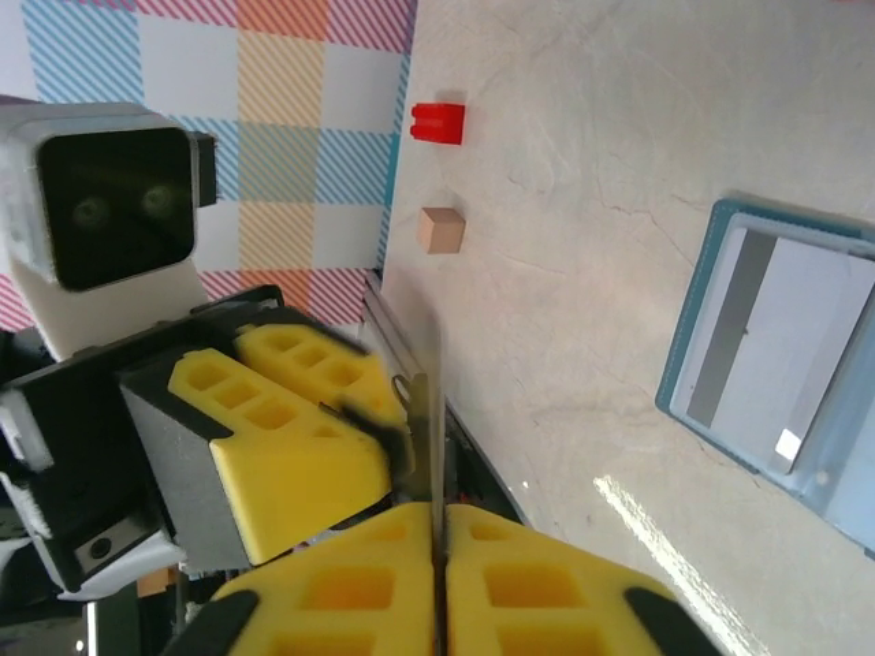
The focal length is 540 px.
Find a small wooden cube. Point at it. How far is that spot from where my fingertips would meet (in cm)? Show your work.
Where the fingertips would meet: at (439, 532), depth ≈ 9.3 cm
Small wooden cube: at (442, 224), depth ≈ 45.0 cm
Ahead = object depth - fingertip depth = 45.0 - 9.3 = 35.7 cm
Right of the fingertips ≈ 0.8 cm
Down from the fingertips ≈ -12.3 cm
Distance = √(ahead² + right² + down²) = √(35.7² + 0.8² + (-12.3)²) = 37.8 cm
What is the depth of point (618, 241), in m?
0.293
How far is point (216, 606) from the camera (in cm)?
6.0
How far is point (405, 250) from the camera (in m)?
0.588
